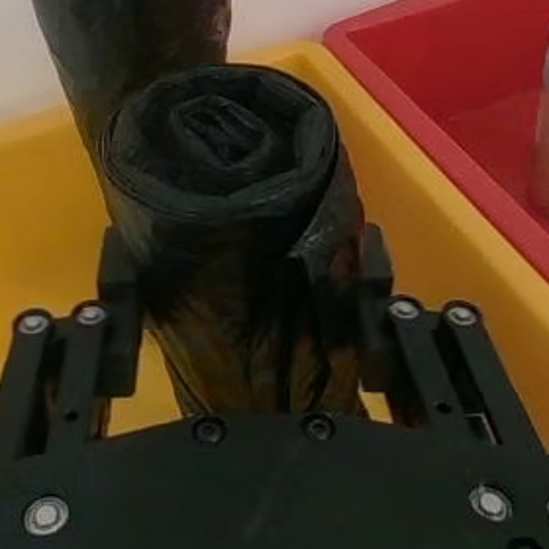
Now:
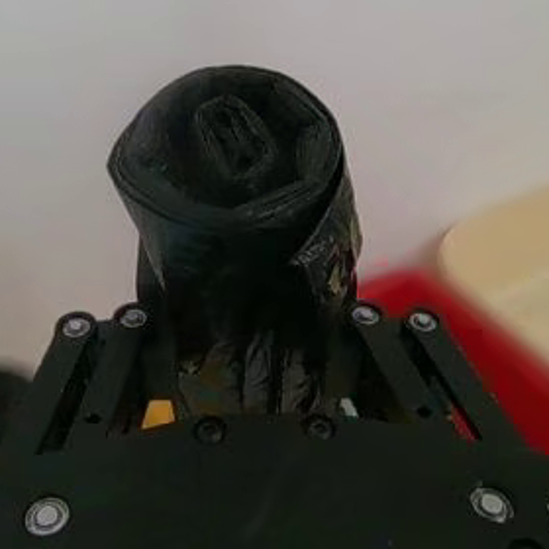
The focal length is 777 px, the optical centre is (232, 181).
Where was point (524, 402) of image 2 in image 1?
out of view
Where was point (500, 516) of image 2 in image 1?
on the gripper
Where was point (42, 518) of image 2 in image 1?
on the gripper
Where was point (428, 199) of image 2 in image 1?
out of view
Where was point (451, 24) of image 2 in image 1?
out of view
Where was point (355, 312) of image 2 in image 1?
on the gripper
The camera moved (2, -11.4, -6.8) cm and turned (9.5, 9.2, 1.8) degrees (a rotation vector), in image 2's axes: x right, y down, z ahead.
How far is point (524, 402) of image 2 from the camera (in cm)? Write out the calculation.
In image 1: out of view, so can't triangulate
Depth by eye ≈ 41.6 cm
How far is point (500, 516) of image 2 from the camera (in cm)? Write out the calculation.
In image 1: it moves with the camera, so can't triangulate
Depth by eye ≈ 9.9 cm
